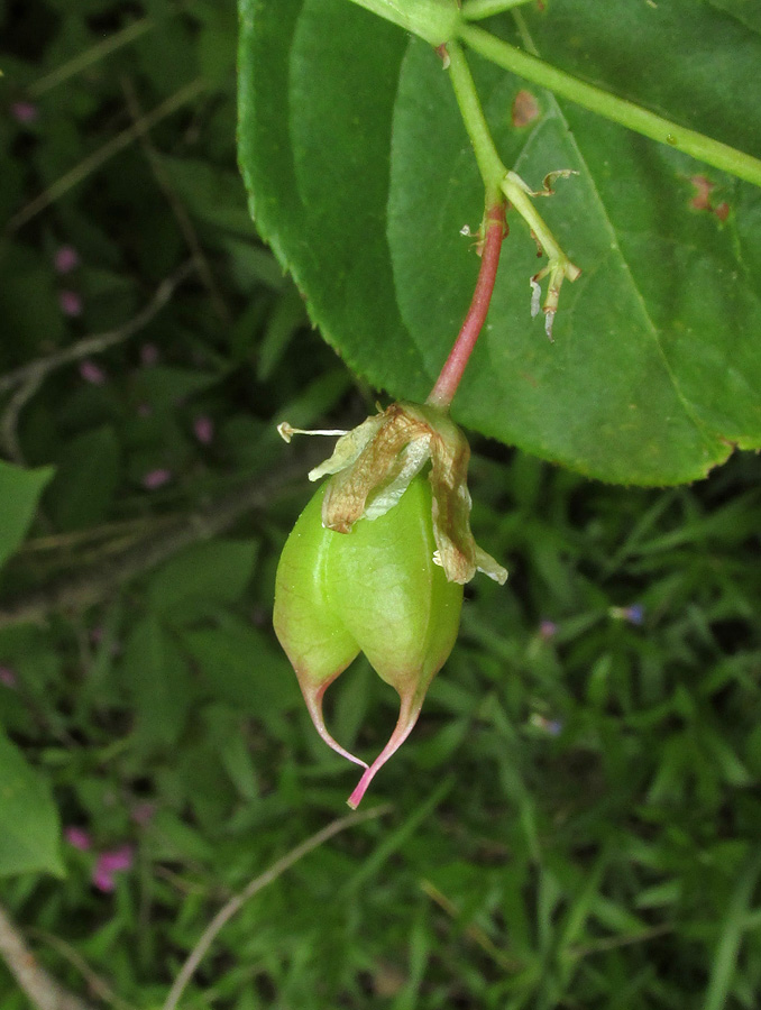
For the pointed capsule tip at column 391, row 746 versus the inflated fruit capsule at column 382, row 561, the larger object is the inflated fruit capsule.
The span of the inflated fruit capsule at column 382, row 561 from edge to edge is 2.1 cm.
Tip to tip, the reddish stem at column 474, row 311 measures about 2.0 cm.
